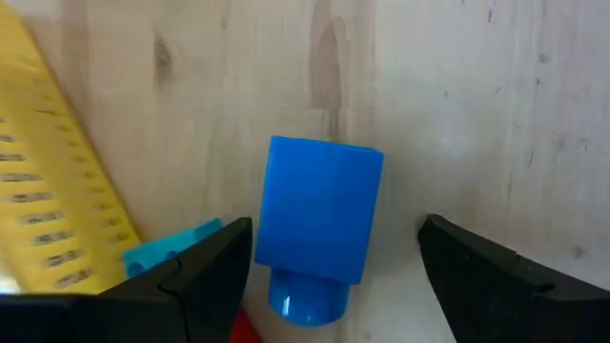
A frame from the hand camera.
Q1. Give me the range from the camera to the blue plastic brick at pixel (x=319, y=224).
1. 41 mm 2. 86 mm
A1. 2. 86 mm

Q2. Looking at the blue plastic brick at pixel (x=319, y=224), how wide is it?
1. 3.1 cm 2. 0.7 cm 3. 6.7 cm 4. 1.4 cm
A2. 1. 3.1 cm

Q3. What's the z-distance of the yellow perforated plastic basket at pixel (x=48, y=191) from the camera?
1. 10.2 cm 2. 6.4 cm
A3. 1. 10.2 cm

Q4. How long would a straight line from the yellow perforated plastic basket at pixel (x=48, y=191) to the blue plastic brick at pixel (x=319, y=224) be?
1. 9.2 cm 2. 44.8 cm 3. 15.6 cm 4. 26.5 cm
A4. 1. 9.2 cm

